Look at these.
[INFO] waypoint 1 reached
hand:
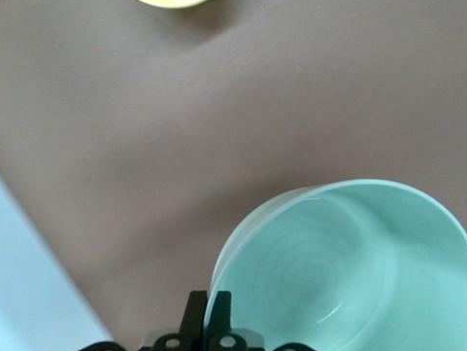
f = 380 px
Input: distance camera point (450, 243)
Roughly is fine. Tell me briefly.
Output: Approximately 16 centimeters.
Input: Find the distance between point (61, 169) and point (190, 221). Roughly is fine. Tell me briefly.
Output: roughly 10 centimeters
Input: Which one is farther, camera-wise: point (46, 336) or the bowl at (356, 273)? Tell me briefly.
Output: Farther: point (46, 336)
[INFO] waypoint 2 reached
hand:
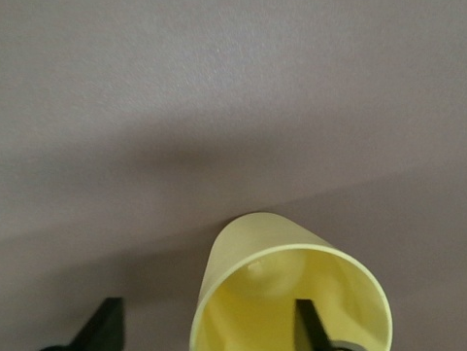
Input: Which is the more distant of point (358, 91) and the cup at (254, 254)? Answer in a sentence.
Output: The more distant is point (358, 91).
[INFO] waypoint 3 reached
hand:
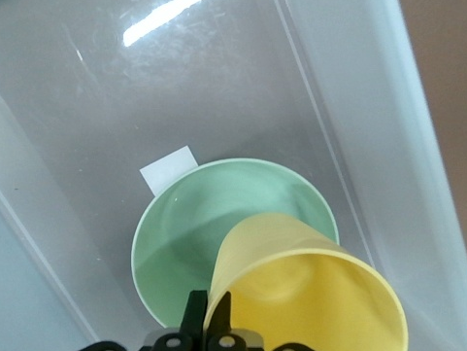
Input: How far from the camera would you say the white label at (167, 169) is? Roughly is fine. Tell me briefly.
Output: Approximately 24 centimeters.
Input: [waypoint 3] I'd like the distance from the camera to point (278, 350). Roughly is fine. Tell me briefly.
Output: About 11 centimeters.
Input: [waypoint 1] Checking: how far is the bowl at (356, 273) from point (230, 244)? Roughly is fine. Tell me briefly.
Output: Somewhere around 7 centimeters.
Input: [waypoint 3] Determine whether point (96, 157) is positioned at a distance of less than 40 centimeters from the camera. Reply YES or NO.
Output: YES
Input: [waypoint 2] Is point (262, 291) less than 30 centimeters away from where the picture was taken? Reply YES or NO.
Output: YES
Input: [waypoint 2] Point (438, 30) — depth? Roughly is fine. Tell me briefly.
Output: Close to 20 centimeters.
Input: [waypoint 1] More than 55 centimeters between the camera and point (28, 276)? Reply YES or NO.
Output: NO
